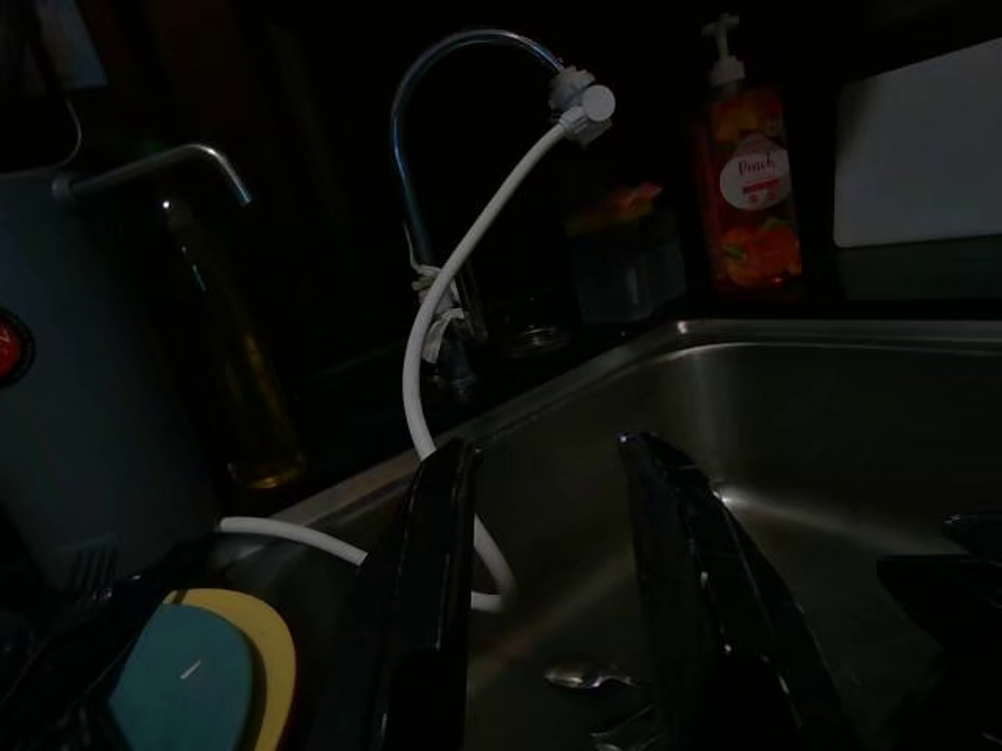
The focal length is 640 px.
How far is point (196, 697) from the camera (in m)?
0.231
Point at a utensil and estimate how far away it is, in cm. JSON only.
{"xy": [580, 673], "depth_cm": 52.7}
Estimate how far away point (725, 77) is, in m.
0.659
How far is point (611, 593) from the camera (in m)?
0.609
